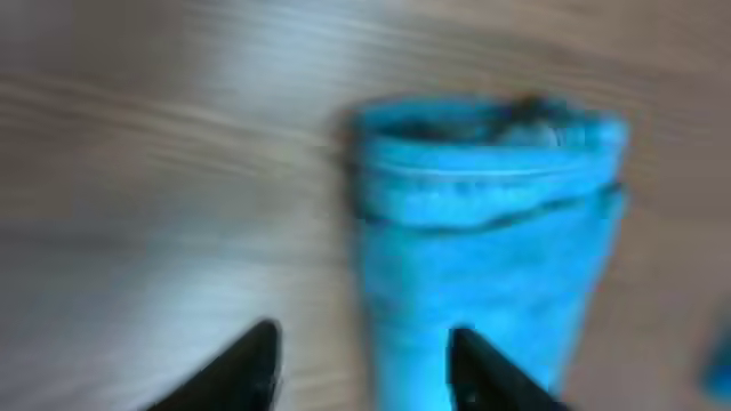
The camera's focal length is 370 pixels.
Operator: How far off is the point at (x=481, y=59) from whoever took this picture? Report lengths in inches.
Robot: 8.7 inches
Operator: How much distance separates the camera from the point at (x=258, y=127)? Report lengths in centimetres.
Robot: 19.0 centimetres
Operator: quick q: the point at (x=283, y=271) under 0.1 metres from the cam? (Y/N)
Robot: N
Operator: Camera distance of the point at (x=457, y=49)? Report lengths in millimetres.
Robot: 214 millimetres
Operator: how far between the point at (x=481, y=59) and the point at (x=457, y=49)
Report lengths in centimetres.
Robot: 1.9 centimetres
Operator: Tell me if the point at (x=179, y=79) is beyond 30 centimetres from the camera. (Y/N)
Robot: N
